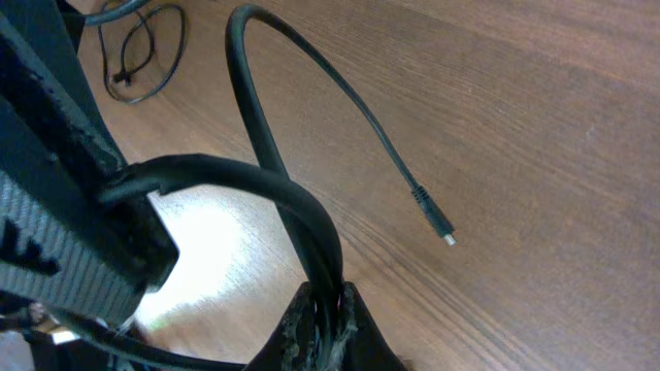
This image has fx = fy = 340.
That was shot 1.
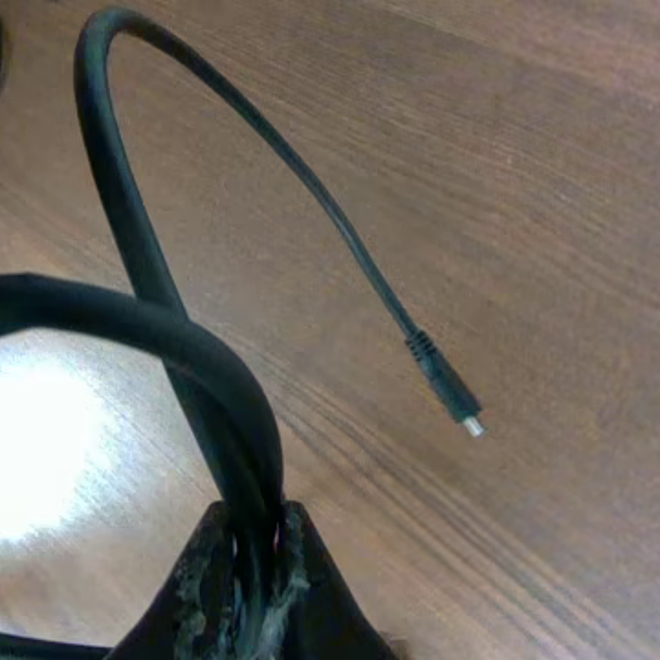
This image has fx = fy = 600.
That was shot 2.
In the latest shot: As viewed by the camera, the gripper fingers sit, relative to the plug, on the left.
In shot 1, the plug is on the right.
